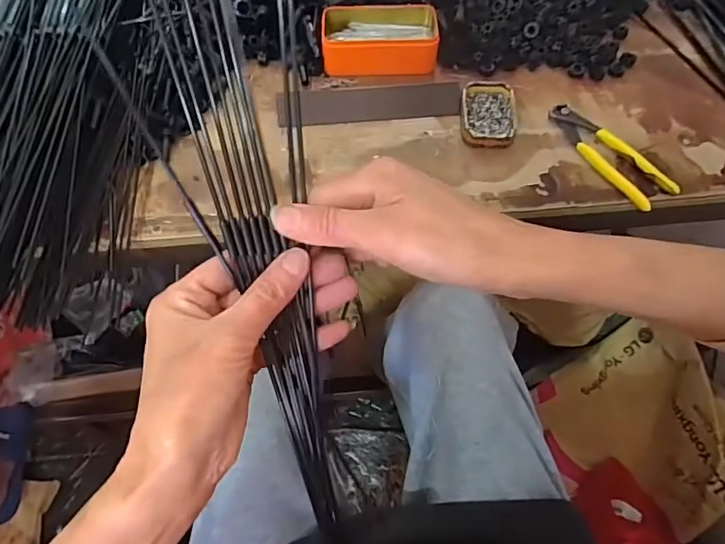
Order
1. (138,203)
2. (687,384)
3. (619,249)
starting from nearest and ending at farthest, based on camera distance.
(619,249), (138,203), (687,384)

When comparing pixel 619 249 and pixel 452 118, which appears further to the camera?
pixel 452 118

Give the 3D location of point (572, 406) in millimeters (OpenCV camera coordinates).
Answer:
(416, 266, 1046)

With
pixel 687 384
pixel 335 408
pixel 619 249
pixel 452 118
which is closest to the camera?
pixel 619 249

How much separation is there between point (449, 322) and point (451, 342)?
0.070ft

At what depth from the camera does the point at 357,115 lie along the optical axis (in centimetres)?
62.8

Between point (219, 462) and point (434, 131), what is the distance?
1.529 feet

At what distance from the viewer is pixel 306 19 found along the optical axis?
66.6 cm

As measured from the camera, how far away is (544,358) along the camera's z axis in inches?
41.13

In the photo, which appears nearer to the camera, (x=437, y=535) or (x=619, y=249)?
(x=619, y=249)

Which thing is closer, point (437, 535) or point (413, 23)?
point (437, 535)

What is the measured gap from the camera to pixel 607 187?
559 mm

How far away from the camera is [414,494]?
0.549 metres

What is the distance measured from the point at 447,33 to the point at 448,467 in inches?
20.34

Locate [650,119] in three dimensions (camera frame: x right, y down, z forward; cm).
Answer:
(33.6, -17.8, 61.7)

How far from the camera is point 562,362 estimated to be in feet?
3.402

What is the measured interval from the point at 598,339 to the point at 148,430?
938mm

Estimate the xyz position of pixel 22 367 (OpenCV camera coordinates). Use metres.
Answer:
(-0.614, 0.172, 0.955)

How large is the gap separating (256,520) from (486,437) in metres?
0.230

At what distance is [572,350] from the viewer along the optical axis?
1.034 meters

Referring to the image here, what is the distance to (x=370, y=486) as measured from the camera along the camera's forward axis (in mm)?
1093

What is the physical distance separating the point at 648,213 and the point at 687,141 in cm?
11.1

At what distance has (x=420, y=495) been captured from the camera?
1.790 feet
